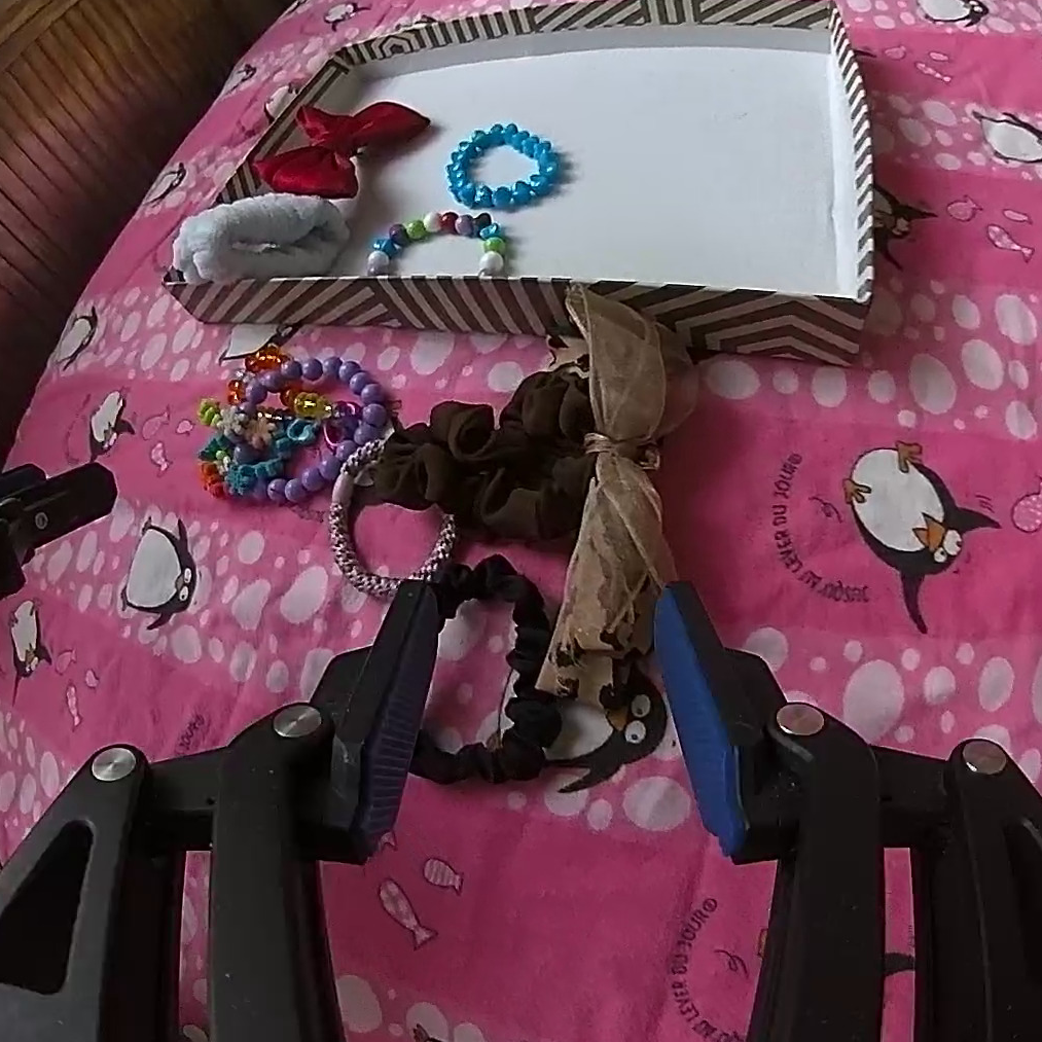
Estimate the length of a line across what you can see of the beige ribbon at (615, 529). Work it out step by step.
Physical span ~ 11.4 cm
Edge pixels: (603, 692), (633, 310)
Span in pixels = sqrt((633 - 603)**2 + (692 - 310)**2) = 383 px
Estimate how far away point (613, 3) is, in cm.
30.2
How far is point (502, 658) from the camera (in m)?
0.188
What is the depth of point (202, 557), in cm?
24.0
